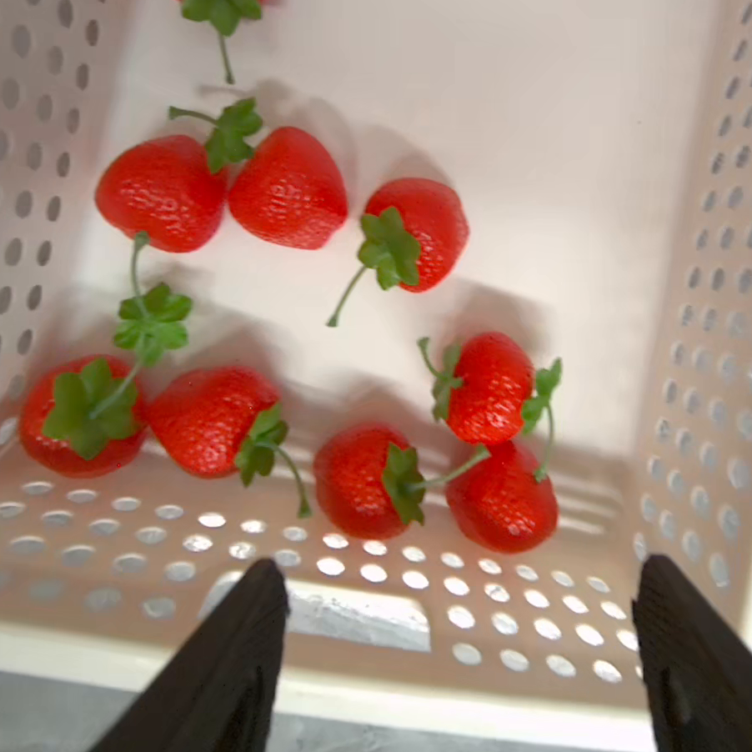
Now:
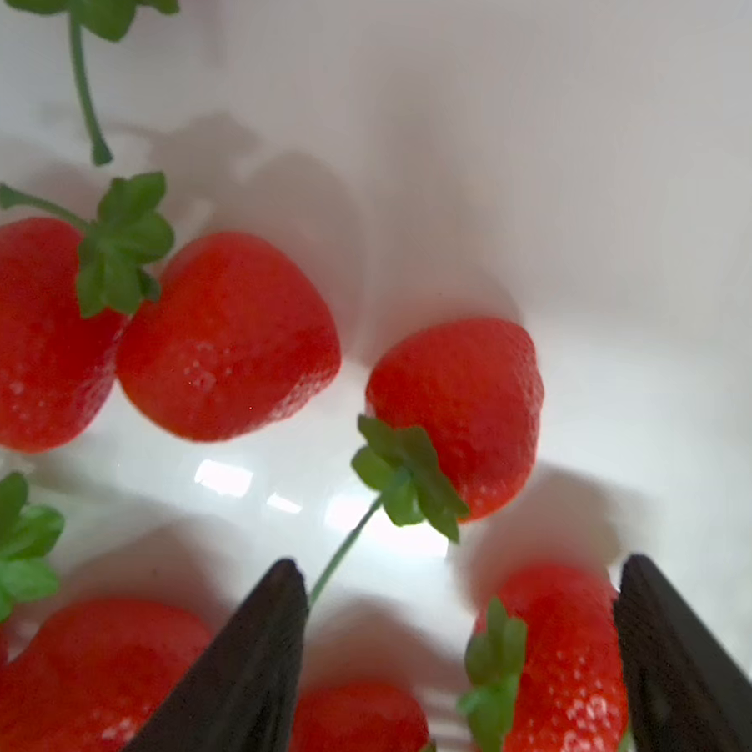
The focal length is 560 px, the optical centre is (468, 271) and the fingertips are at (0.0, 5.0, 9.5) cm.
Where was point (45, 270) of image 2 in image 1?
[191, 149]
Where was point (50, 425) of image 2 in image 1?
[192, 234]
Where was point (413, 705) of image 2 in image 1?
[402, 437]
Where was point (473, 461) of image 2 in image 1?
[424, 244]
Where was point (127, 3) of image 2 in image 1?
[235, 16]
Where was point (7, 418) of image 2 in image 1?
[172, 226]
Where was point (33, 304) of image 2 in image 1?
[185, 166]
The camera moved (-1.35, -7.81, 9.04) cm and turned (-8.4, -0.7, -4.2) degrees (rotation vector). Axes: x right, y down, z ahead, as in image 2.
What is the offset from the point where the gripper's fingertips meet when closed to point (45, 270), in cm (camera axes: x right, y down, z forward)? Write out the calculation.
In image 1: (191, 149)
Lens distortion: small
Without the rotation = (191, 149) rotated by (8.4, 0.7, 4.2) degrees = (200, 40)
Parallax in y = 40 − 270 = -230 px
Pixels from centre = 40 − 271 = -231 px
Depth = (focal length × move down − pixels from centre × move ahead) ÷ parallax = (560 × (-7.81) − (-231) × 9.04) ÷ (-230) = (-4373.6 − (-2088.24)) ÷ (-230) = -2285.36 ÷ (-230) = 9.9 cm
Right of the camera = (x − centre x) × depth ÷ focal length = (45 − 468) × 9.9 ÷ 560 = -7.5 cm
Down from the camera = (y − centre y) × depth ÷ focal length = (270 − 271) × 9.9 ÷ 560 = 0.0 cm
Offset = (right, down, depth) − fingertips = (-7.5, 0.0, 9.9) − (0.0, 5.0, 9.5) = (-7.5, -5.0, 0.4) cm
Would the fingertips close on that exact spot? no
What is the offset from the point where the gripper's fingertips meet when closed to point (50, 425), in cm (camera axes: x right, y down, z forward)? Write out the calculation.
In image 1: (192, 234)
Lens distortion: small
Without the rotation = (192, 234) rotated by (8.4, 0.7, 4.2) degrees = (201, 130)
Parallax in y = 130 − 425 = -295 px
Pixels from centre = 130 − 271 = -141 px
Depth = (focal length × move down − pixels from centre × move ahead) ÷ parallax = (560 × (-7.81) − (-141) × 9.04) ÷ (-295) = (-4373.6 − (-1274.64)) ÷ (-295) = -3098.96 ÷ (-295) = 10.5 cm
Right of the camera ≈ -7.8 cm
Down from the camera ≈ 2.7 cm
Offset = (right, down, depth) − fingertips = (-7.8, 2.7, 10.5) − (0.0, 5.0, 9.5) = (-7.8, -2.3, 1.0) cm
Would the fingertips close on that exact spot? no
